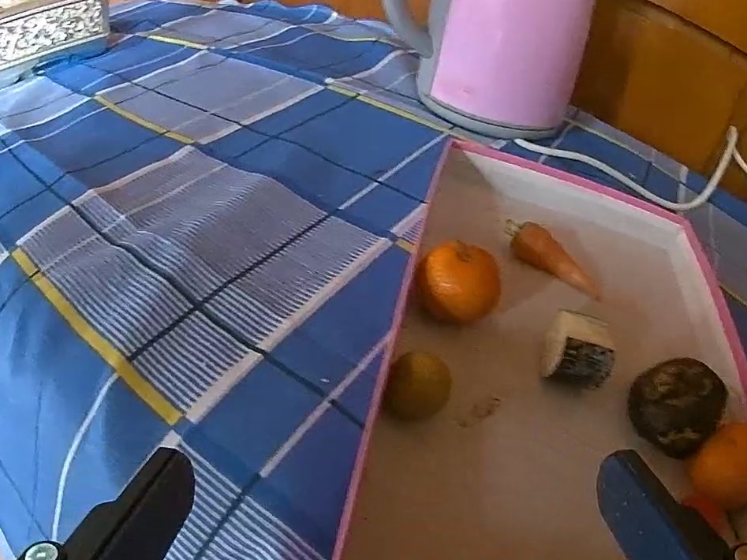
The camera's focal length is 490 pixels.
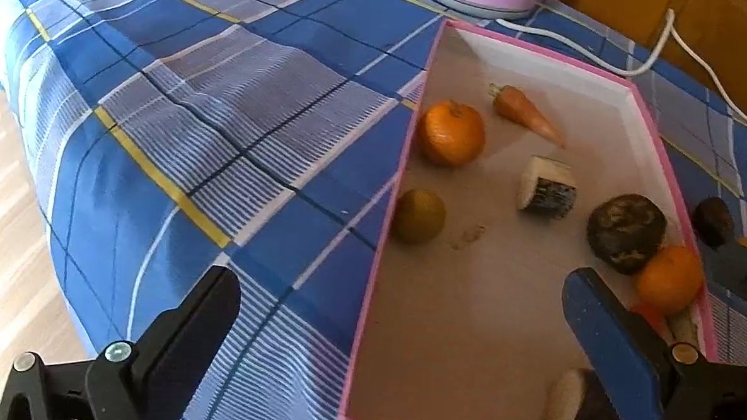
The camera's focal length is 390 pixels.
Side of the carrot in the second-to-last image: right.
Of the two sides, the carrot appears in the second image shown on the right.
